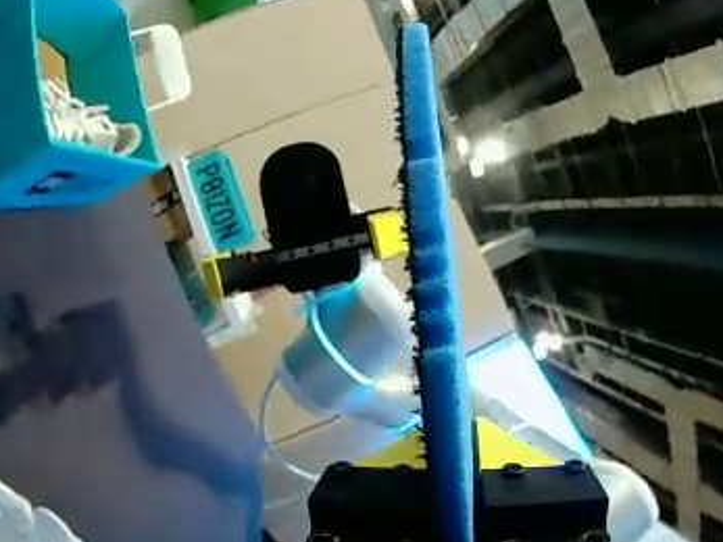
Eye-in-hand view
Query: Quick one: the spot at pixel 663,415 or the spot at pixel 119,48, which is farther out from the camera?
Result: spot at pixel 663,415
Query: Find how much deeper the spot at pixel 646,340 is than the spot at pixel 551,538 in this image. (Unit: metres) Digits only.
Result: 5.63
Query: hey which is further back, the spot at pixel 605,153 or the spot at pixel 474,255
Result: spot at pixel 605,153
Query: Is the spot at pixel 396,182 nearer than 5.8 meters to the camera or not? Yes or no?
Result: yes
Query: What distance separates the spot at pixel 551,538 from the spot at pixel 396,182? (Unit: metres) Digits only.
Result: 2.39
